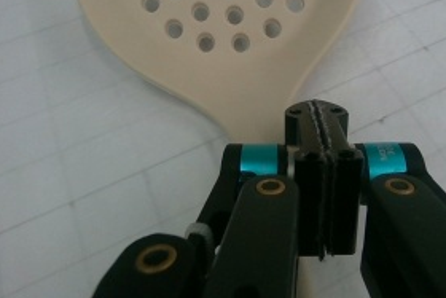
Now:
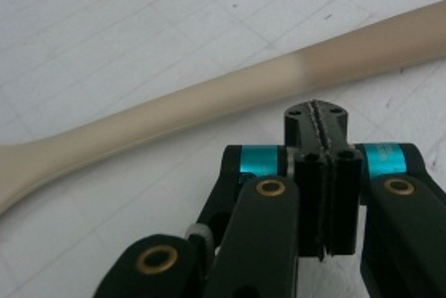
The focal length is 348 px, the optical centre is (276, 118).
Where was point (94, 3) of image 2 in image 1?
hidden
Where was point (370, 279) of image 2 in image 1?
on the gripper
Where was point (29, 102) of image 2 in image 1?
out of view
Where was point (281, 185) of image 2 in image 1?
on the gripper
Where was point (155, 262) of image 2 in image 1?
on the gripper
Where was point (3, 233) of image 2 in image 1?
out of view
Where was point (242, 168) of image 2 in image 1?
on the gripper
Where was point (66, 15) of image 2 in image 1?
hidden
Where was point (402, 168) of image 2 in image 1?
on the gripper
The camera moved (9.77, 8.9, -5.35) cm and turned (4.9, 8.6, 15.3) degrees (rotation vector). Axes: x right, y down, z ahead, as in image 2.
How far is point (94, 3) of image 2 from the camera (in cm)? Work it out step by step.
Same point in image 1: hidden, so can't triangulate
Estimated depth ≈ 16.4 cm
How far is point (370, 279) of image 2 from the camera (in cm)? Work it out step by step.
Same point in image 1: it moves with the camera, so can't triangulate
Estimated depth ≈ 7.0 cm
